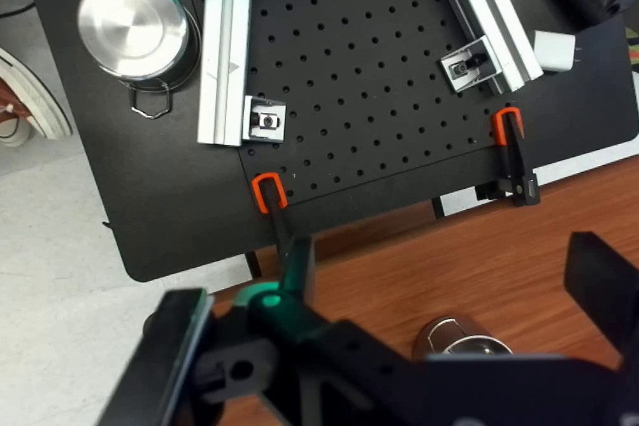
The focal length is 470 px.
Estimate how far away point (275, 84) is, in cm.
47.7
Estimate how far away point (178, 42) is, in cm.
41.0
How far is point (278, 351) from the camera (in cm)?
10.8
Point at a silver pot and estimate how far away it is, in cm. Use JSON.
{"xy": [139, 31], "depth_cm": 39.9}
